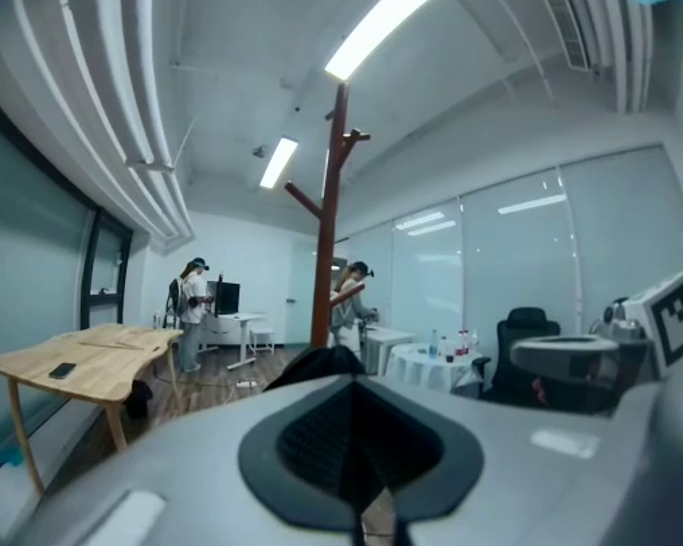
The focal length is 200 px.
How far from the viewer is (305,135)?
276.7cm

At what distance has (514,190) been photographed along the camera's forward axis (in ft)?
5.597

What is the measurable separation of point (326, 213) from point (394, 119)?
9.501ft

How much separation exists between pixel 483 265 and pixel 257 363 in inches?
140.34

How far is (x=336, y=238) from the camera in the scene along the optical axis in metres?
4.555

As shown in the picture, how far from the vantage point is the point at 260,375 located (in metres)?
2.648

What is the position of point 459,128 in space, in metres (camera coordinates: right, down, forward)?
(1.646, -2.074, 2.291)

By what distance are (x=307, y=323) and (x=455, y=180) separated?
3.951 metres

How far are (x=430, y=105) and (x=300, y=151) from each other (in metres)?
2.125

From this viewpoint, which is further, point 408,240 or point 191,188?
point 191,188

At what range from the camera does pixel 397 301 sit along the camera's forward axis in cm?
285.8

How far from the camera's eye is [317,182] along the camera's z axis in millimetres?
4101

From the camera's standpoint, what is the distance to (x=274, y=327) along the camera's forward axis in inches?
163.15

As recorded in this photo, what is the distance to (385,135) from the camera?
268.7 cm

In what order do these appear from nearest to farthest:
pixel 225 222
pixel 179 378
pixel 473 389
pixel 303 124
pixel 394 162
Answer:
pixel 473 389, pixel 179 378, pixel 303 124, pixel 394 162, pixel 225 222

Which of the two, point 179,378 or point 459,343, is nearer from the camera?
point 459,343

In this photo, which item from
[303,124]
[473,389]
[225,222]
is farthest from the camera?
[225,222]

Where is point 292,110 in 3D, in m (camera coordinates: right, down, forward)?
(-0.663, -2.166, 2.280)

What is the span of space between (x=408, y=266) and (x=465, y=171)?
1.509m

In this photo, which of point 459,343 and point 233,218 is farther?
point 233,218

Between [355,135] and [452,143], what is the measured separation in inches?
117.97

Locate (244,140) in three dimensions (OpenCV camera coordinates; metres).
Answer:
(-1.568, -2.133, 2.781)

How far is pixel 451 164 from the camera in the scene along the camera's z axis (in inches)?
94.15
